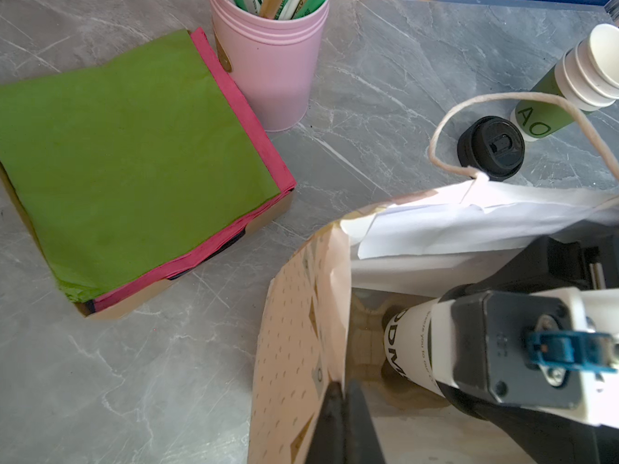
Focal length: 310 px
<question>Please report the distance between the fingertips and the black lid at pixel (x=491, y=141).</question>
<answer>It's 16.5 inches.</answer>
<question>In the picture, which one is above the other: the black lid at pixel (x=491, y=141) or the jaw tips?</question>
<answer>In the picture, the black lid at pixel (x=491, y=141) is above the jaw tips.</answer>
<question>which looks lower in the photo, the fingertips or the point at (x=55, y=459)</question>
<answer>The point at (x=55, y=459) is lower in the photo.</answer>
